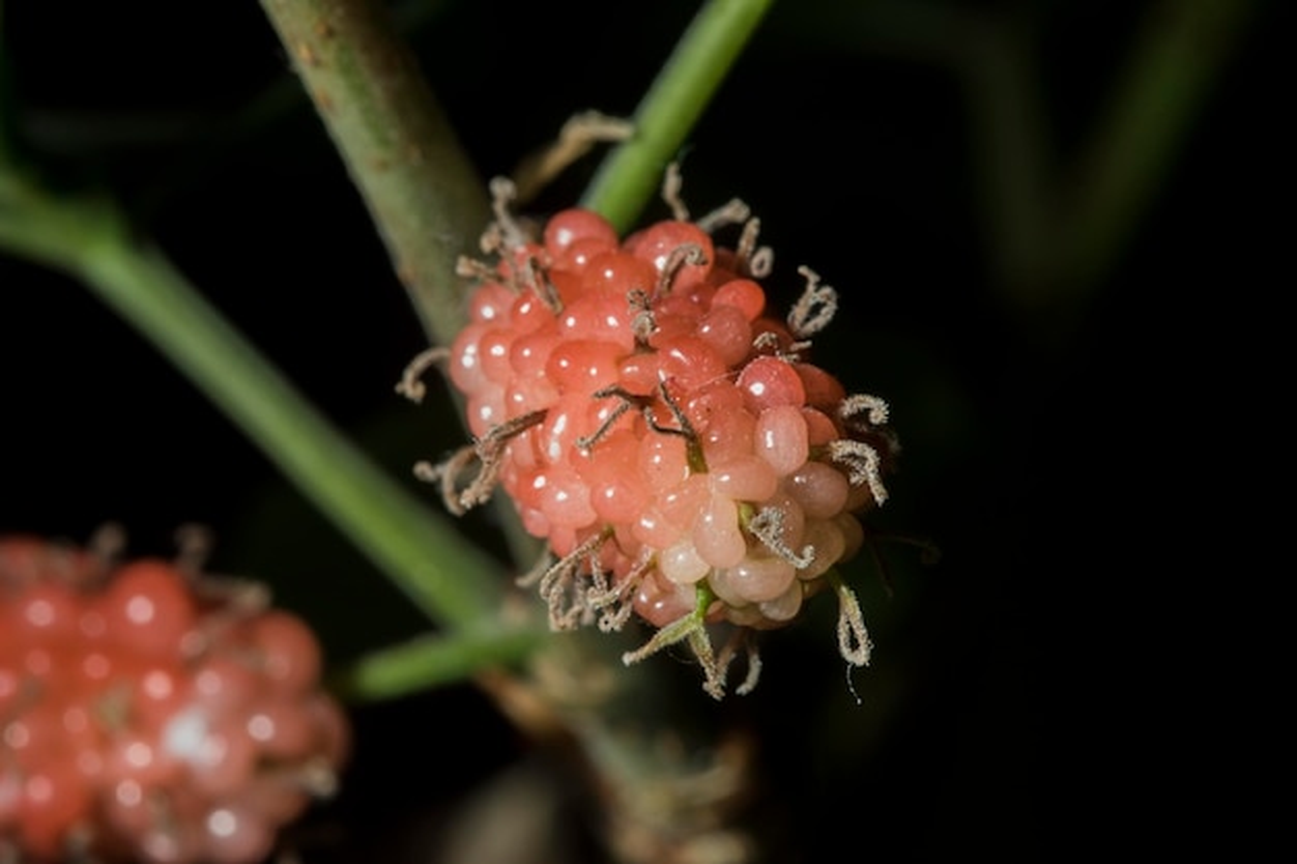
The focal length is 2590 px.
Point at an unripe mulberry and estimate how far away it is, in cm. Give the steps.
Pixel: (664, 429)
Opposite edges: (490, 226), (862, 661)
Size in pixels = √((862 − 490)² + (661 − 226)²) = 572 px
Actual size ≈ 1.7 cm
Depth = focal length × actual size / size in pixels = 2590 × 1.7 / 572 = 7.7 cm
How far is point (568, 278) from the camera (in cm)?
8.0
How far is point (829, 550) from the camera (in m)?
0.076
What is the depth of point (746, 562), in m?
0.076
